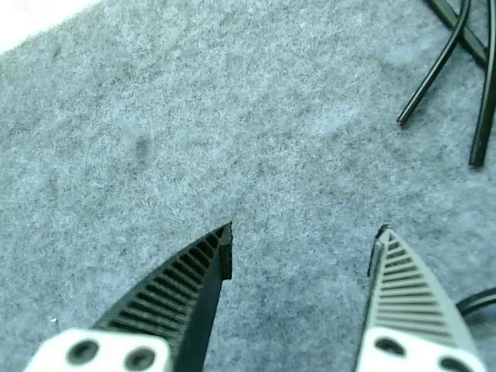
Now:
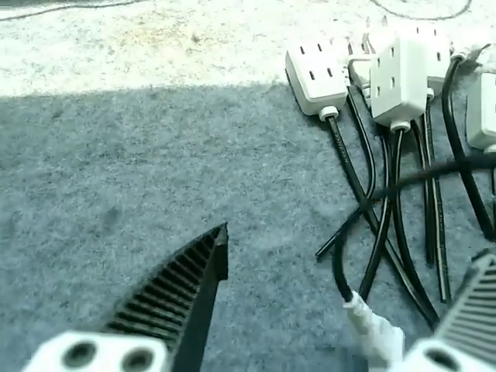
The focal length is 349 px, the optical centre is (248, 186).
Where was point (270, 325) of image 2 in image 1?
[353, 223]
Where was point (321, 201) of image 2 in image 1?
[391, 46]
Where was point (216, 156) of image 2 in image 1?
[239, 35]
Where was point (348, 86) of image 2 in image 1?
out of view
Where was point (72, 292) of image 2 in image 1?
[127, 238]
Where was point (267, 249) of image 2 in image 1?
[330, 132]
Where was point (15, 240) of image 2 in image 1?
[60, 200]
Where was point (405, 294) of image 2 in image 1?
out of view
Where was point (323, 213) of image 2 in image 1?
[398, 62]
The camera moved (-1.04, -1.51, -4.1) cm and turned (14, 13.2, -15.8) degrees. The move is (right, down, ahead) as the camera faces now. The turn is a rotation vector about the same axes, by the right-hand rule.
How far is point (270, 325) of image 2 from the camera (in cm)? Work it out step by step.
In image 1: (353, 223)
Lens distortion: small
Corrected for the turn = (353, 223) rotated by (-14, -13.2, 15.8) degrees = (248, 327)
Shift in x = 248 - 270 = -22 px
Pixels from centre = 248 - 248 = 0 px
Depth = (focal length * move right - pixels from centre * move ahead) / shift = (349 * (-1.04) - 0 * (-4.1)) / (-22) = (-362.96 - 0) / (-22) = -362.96 / (-22) = 16.5 cm
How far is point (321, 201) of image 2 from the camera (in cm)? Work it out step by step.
In image 1: (391, 46)
Lens distortion: small
Corrected for the turn = (391, 46) rotated by (-14, -13.2, 15.8) degrees = (317, 171)
Shift in y = 171 - 201 = -30 px
Pixels from centre = 171 - 186 = -15 px
Depth = (focal length * move down - pixels from centre * move ahead) / shift = (349 * (-1.51) - (-15) * (-4.1)) / (-30) = (-526.99 - 61.5) / (-30) = -588.49 / (-30) = 19.6 cm
